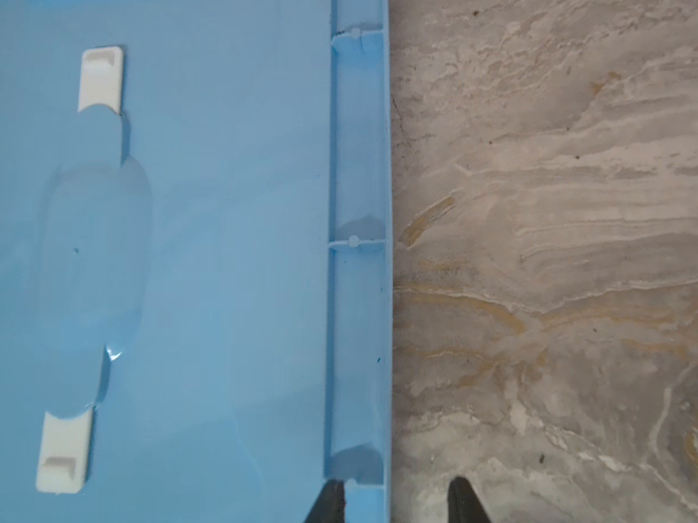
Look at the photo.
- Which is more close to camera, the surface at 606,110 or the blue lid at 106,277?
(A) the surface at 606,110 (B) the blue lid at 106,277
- A
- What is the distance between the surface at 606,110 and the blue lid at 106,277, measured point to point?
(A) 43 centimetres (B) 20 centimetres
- B
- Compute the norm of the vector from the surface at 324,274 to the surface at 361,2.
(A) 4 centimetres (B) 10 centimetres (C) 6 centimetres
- B
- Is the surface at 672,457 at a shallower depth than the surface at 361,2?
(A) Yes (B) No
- A
